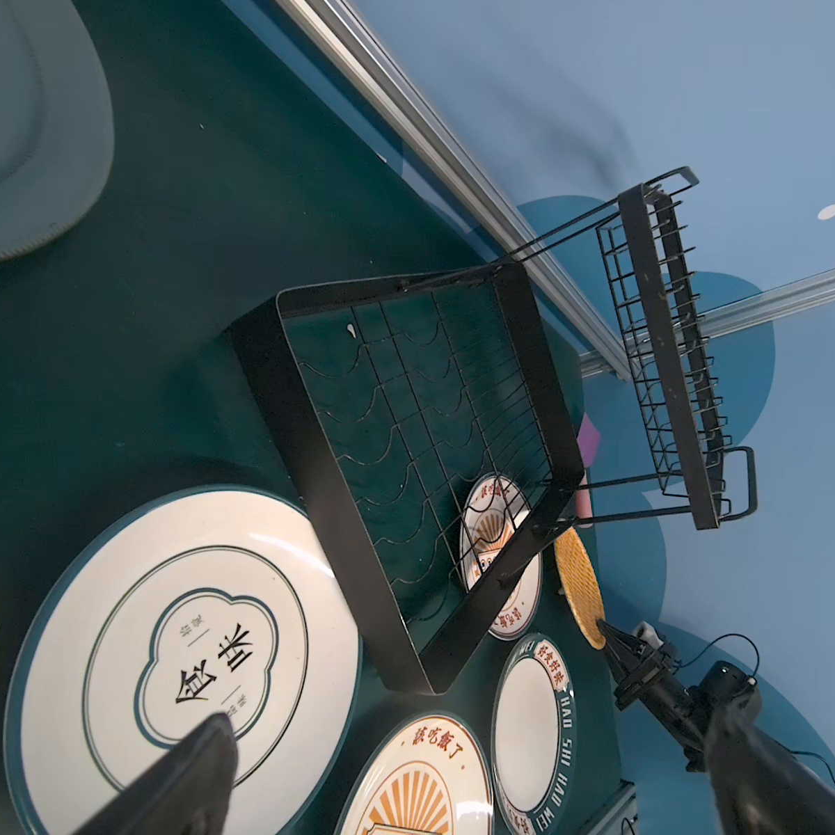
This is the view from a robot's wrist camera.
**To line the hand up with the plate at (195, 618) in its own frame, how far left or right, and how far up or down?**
left by 15.9 centimetres, down by 11.2 centimetres

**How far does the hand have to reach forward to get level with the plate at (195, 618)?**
14.8 centimetres

